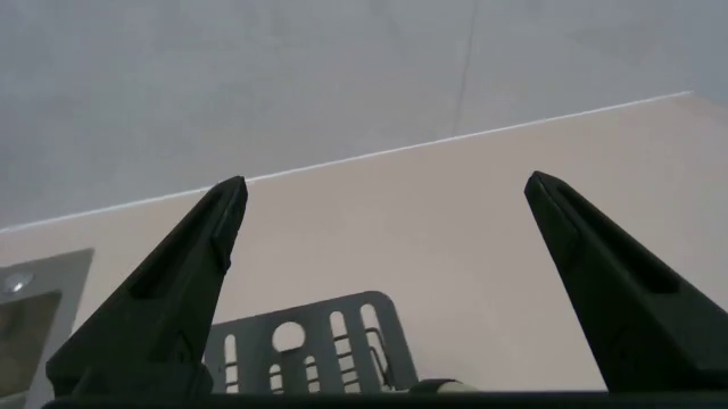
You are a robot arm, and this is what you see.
Can you measure point (605, 300) to point (74, 67)? Give it in millimetres. Leave out the unit. 559
What's nearer the camera in this picture, point (605, 300) or point (708, 277)? point (605, 300)
Work out which of point (411, 63) and point (175, 260) is closer to the camera. point (175, 260)
How far away from the viewer does point (74, 67) sit? Give it in millimetres. Leave out the unit. 434
Less than 200 millimeters between the lens and point (200, 141)? Write 1 for yes and 0 for no. 0
Need depth of point (538, 191) from the camera. Give it in millimetres. Leave out the unit. 121
Any idea how far point (538, 191) is from point (200, 141)? Give it in millimetres. Leave out the unit. 526
